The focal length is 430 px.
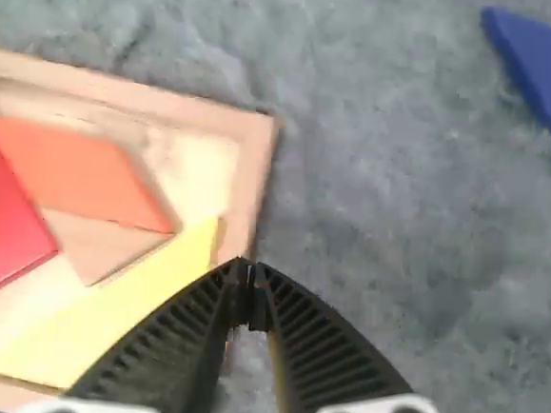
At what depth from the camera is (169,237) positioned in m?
0.156

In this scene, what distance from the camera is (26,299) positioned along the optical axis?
15.8cm

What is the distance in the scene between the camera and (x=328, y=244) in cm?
16.3

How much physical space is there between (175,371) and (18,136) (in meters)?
0.113

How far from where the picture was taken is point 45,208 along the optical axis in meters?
0.151

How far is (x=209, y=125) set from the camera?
0.154m

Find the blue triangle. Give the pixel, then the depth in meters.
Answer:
[538, 72], 0.159 meters

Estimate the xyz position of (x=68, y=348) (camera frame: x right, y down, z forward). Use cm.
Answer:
(-7.4, 5.1, 15.5)

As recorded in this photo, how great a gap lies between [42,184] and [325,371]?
0.392 ft

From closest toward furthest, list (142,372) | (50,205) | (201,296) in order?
1. (142,372)
2. (201,296)
3. (50,205)

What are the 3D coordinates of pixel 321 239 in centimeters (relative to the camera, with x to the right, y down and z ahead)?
(1.7, 1.2, 16.3)

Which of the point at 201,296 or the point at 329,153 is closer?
the point at 201,296

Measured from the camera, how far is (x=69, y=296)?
0.158 metres

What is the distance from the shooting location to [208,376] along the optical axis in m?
0.095

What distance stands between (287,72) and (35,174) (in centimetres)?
9.8

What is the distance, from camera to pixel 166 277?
0.155 m

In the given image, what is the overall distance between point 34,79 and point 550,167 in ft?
0.636

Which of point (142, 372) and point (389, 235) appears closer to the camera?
point (142, 372)
